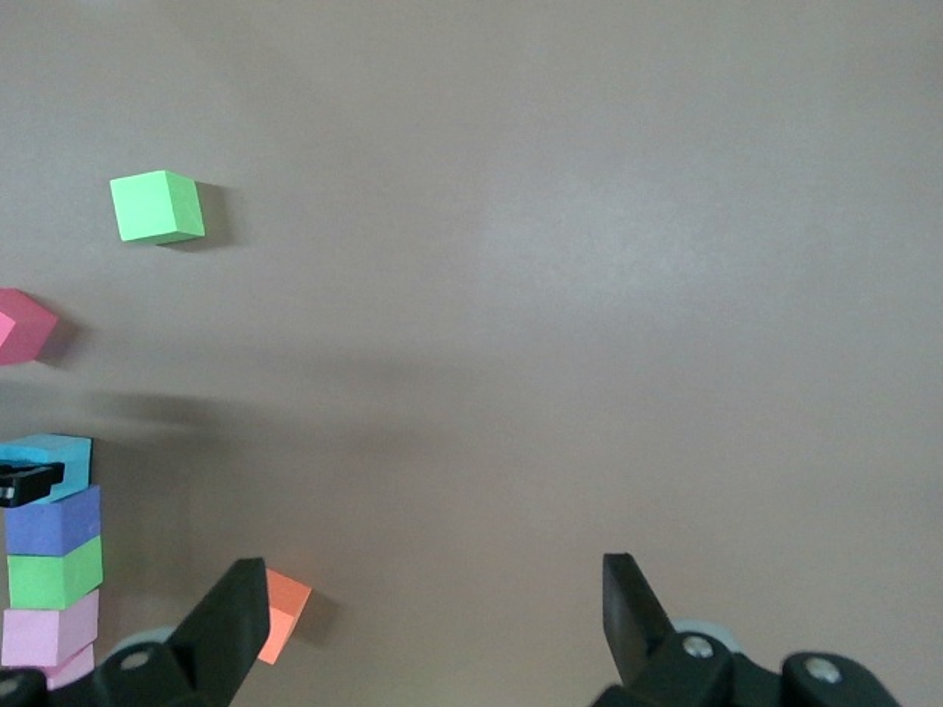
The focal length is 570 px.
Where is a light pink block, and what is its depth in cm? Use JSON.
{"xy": [49, 629], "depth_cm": 60.9}
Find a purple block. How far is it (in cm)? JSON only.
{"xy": [55, 520], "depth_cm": 59.6}
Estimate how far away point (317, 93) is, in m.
0.600
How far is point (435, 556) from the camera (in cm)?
65.4
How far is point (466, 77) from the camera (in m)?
0.591
